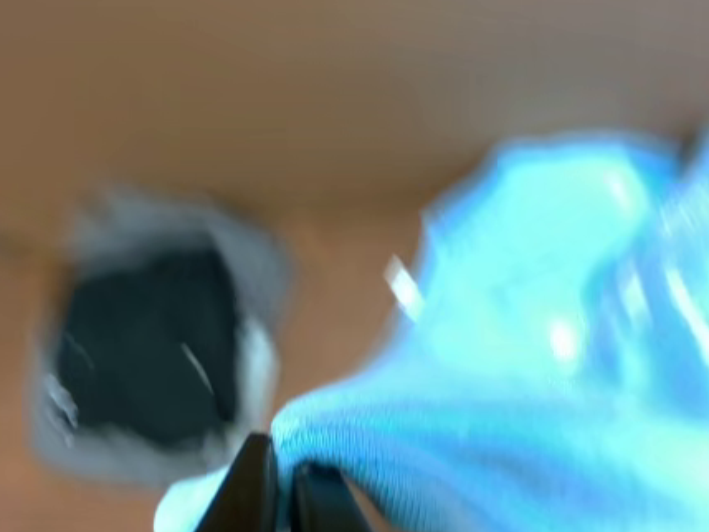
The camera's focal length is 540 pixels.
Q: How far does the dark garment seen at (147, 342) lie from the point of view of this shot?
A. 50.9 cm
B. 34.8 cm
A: A
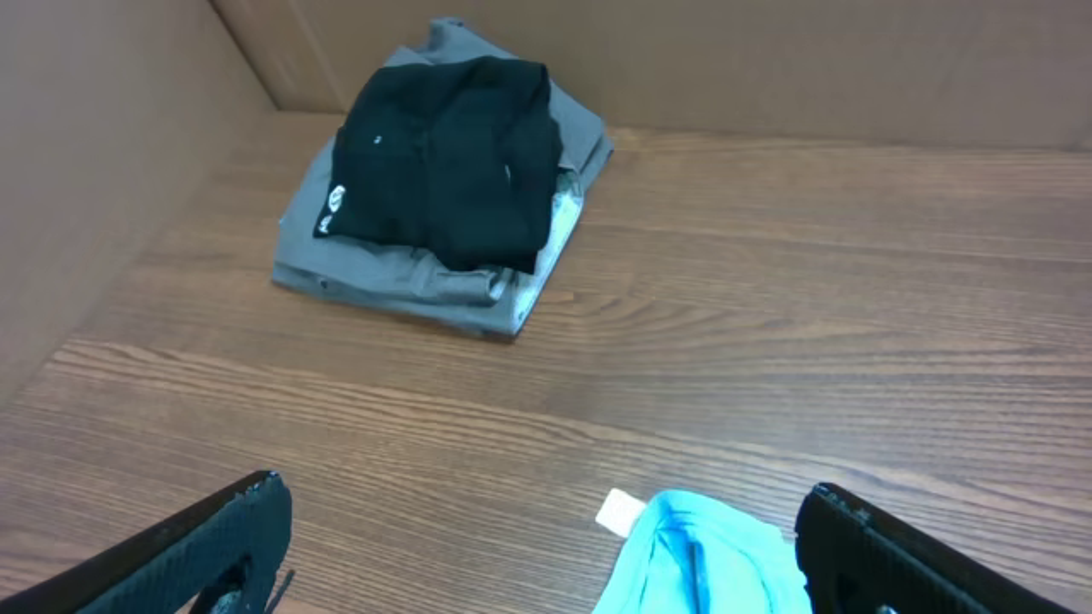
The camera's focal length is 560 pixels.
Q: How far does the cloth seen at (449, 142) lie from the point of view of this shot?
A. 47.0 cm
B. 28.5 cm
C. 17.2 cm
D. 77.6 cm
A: A
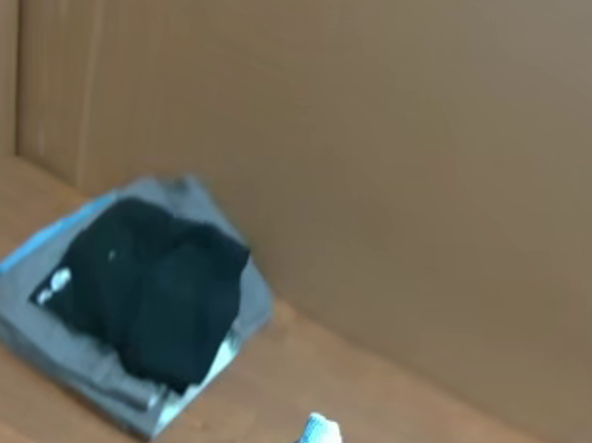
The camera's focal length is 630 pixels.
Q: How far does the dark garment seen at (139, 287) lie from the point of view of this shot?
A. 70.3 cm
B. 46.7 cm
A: A
